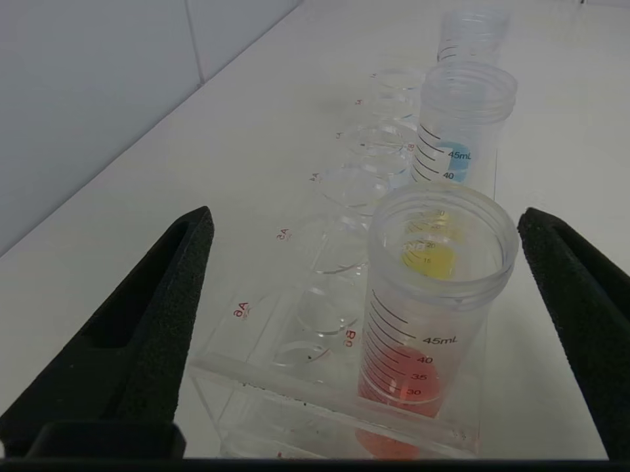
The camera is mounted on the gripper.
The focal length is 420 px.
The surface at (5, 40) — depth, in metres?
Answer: 0.231 m
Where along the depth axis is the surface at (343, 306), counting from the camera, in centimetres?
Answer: 22.5 cm
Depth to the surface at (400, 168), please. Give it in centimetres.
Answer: 31.3 cm
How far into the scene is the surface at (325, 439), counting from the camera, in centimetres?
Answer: 17.3 cm
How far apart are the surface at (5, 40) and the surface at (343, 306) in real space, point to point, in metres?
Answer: 0.231 m
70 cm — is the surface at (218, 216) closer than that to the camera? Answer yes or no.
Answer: Yes
